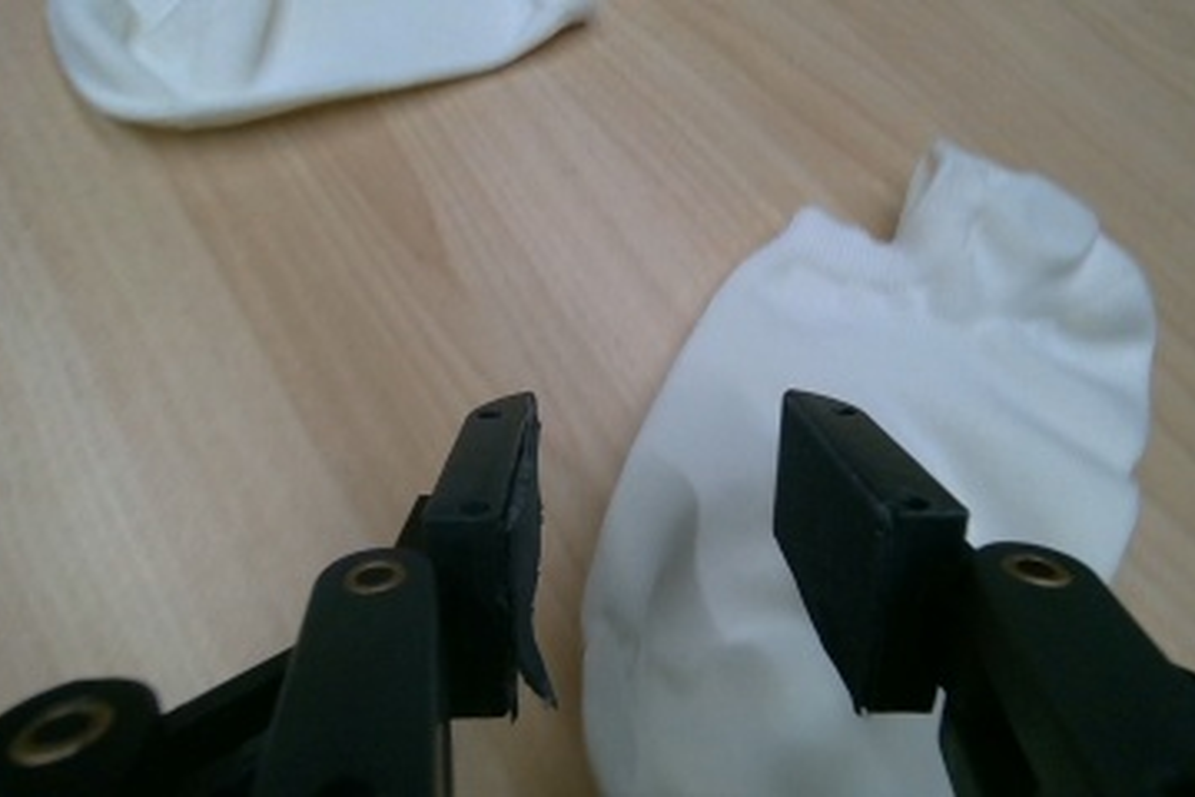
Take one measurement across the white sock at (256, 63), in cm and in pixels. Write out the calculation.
Physical span ≈ 9.6 cm
Opposite edges: (64, 63), (509, 63)
Span in pixels = 509 − 64 = 445 px
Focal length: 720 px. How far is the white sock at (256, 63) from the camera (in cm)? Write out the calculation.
Depth = focal length × physical span ÷ span in pixels = 720 × 9.6 ÷ 445 = 15.5 cm
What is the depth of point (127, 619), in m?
0.114
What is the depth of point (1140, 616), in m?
0.138
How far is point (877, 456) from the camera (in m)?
0.077
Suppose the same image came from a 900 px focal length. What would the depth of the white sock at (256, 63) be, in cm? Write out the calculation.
Depth = focal length × physical span ÷ span in pixels = 900 × 9.6 ÷ 445 = 19.4 cm
